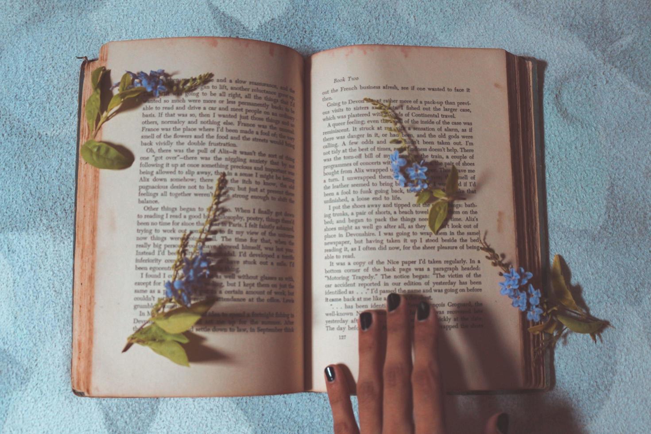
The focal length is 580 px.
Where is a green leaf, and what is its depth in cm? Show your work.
Position in the image: (183, 317)
Endpoints: (159, 326), (214, 302)
Size in pixels = sqrt((214 - 159)^2 + (326 - 302)^2) = 60 px
Real size: about 3.3 cm
Distance = focal length * real size / size in pixels = 580 * 3.3 / 60 = 31.9 cm
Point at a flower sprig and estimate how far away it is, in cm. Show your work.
Position in the image: (182, 291)
Endpoints: (159, 353), (225, 174)
Size in pixels = sqrt((225 - 159)^2 + (353 - 174)^2) = 191 px
Real size: about 10.5 cm
Distance = focal length * real size / size in pixels = 580 * 10.5 / 191 = 31.9 cm
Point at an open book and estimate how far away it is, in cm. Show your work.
Position in the image: (306, 213)
Endpoints: (75, 248), (540, 174)
Size in pixels = sqrt((540 - 75)^2 + (248 - 174)^2) = 471 px
Real size: about 27.5 cm
Distance = focal length * real size / size in pixels = 580 * 27.5 / 471 = 33.9 cm
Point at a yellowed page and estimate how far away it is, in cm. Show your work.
Position in the image: (179, 202)
Endpoints: (195, 394), (218, 37)
Size in pixels = sqrt((218 - 195)^2 + (394 - 37)^2) = 358 px
Real size: about 20.5 cm
Distance = focal length * real size / size in pixels = 580 * 20.5 / 358 = 33.2 cm
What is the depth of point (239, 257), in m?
0.33
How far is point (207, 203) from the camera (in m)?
0.33
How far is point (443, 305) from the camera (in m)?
0.34
